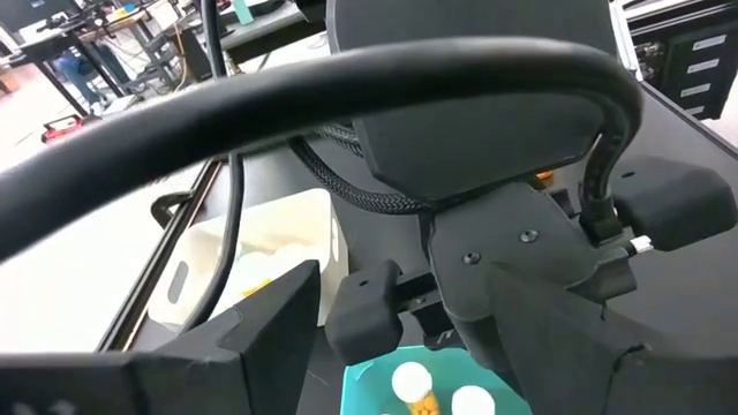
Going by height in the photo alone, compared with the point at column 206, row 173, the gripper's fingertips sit lower.
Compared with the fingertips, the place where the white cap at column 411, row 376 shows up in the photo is lower.
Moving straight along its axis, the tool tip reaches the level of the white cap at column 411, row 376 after 0.119 m.
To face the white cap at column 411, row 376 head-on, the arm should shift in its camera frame down.
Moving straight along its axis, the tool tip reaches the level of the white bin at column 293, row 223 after 0.333 m.
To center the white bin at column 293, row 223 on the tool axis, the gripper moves 0.109 m left and 0.117 m down.
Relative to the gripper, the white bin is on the left.
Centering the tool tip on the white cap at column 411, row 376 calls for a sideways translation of 0.018 m right.
